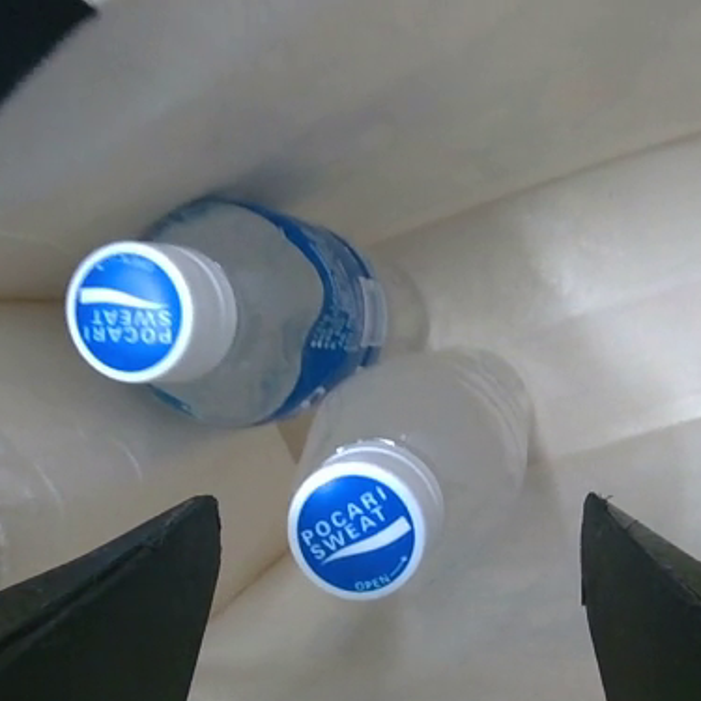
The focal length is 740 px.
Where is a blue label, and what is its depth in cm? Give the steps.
Pixel: (356, 528)
Edge pixels: (298, 533), (415, 533)
Size in pixels = 415 - 298 = 117 px
Physical size ~ 2.5 cm
Distance from the camera = focal length * physical size / size in pixels = 740 * 2.5 / 117 = 15.8 cm
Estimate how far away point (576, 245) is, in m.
0.33
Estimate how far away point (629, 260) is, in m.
0.33
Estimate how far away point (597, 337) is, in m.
0.34
